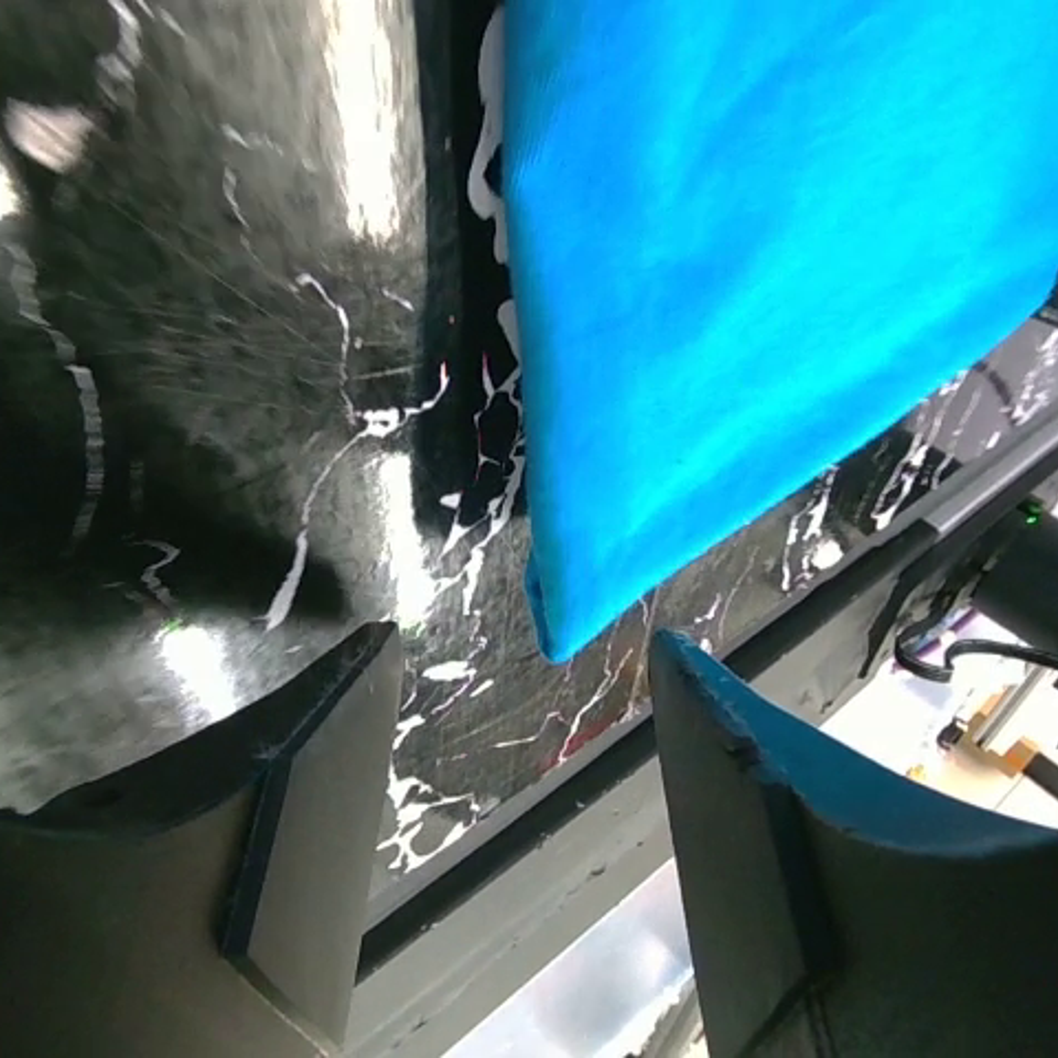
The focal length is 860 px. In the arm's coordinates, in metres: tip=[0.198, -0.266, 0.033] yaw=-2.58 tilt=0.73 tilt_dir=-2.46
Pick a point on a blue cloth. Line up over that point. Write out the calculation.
Blue cloth: at (787, 210)
Where the gripper would land: (443, 574)
Gap right in the image ≈ 0.064 m
Gap up in the image ≈ 0.057 m
Image right, in the arm's axes = (cos(yaw), sin(yaw)) = (cos(-2.58), sin(-2.58)) = (-0.846, -0.533)
Image up, in the arm's axes = (-sin(yaw), cos(yaw)) = (0.533, -0.846)
Move = gap right * image right + gap up * image up = 0.064 * (-0.846, -0.533) + 0.057 * (0.533, -0.846) = (-0.024, -0.082) m
New position = tip + move = (0.198, -0.266) + (-0.024, -0.082) = (0.174, -0.348) m
Distance to move = sqrt((-0.024)^2 + (-0.082)^2) = 0.085 m
Lined up to begin with (within 0.02 m)? 0.085 >= 0.02, so no
